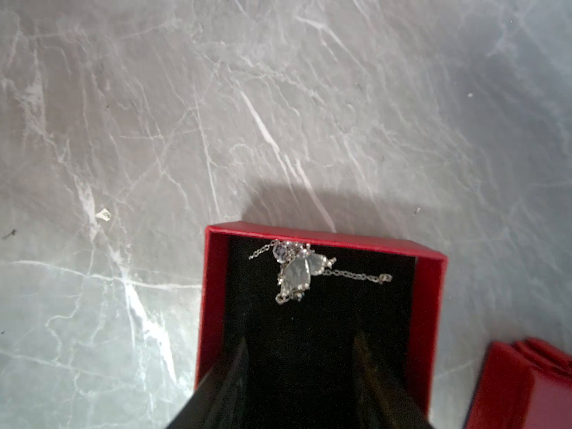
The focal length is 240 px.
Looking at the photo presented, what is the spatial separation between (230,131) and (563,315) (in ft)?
0.553

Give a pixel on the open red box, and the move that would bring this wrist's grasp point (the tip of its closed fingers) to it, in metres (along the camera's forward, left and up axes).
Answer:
[432, 296], offset (-0.011, -0.048, 0.021)

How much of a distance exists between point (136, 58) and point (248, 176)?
8.0 cm

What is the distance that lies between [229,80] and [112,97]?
0.203ft

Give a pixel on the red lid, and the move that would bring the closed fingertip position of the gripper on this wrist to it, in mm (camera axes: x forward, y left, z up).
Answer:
(557,389), offset (-11, -95, -12)

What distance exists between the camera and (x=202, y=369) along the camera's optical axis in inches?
3.73

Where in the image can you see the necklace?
(296, 272)

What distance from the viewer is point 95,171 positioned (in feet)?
0.421

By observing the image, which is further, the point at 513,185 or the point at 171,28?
the point at 171,28

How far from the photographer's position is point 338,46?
109mm

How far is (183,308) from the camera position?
0.124 metres

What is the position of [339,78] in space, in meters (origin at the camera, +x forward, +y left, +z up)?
(0.109, -0.025, 0.059)

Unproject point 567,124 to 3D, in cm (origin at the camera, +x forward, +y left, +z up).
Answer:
(9.6, -12.1, 3.6)

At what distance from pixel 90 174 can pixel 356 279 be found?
0.466 ft

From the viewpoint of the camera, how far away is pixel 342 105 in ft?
0.358

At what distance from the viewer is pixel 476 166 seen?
0.333ft

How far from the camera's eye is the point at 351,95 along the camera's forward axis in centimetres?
10.8

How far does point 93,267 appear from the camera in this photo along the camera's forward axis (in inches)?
5.13

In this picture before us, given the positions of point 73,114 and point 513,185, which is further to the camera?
point 73,114
